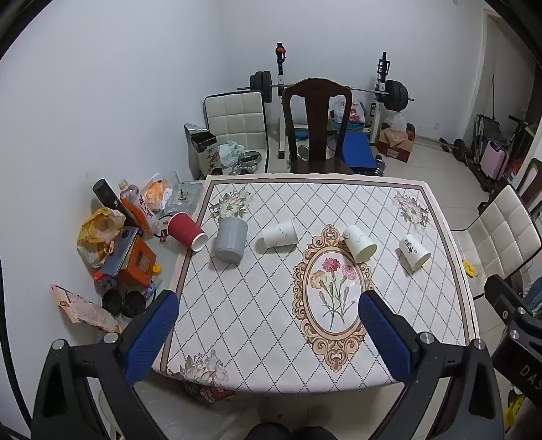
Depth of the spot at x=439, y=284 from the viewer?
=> Depth: 476 mm.
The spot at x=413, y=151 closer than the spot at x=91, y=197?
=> No
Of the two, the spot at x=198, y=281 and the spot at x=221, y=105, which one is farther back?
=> The spot at x=221, y=105 is further away.
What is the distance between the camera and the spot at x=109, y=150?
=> Somewhere near 552 mm.
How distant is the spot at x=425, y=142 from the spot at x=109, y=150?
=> About 3161 mm.
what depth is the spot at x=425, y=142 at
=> Its depth is about 2215 mm.
